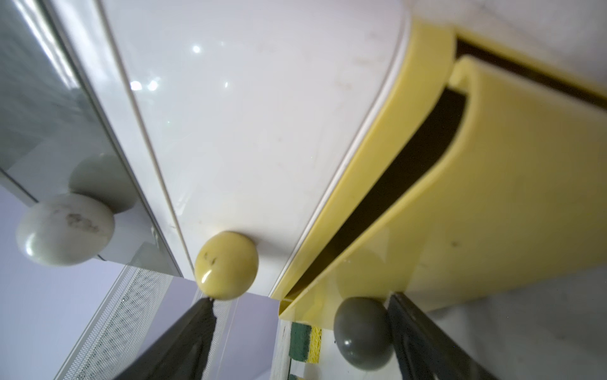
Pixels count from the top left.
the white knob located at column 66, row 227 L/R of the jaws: left
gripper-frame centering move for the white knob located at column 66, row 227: 9.5 cm to the left; 3.5 cm up
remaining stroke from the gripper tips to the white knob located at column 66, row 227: 0.6 cm
